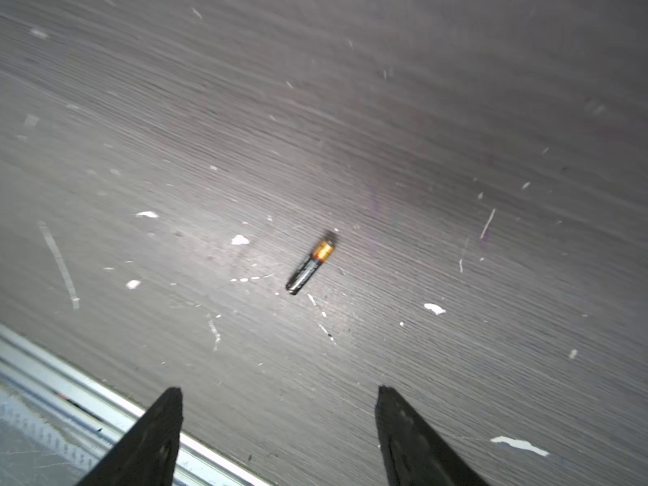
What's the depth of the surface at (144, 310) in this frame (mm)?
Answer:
Approx. 211 mm
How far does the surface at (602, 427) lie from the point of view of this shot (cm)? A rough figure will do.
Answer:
Approx. 20 cm
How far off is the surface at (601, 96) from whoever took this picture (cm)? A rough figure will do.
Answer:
Approx. 16 cm
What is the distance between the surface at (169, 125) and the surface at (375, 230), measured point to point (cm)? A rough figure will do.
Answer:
Approx. 15 cm
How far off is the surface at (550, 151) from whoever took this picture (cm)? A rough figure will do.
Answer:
Approx. 16 cm
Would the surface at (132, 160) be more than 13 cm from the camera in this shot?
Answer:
Yes
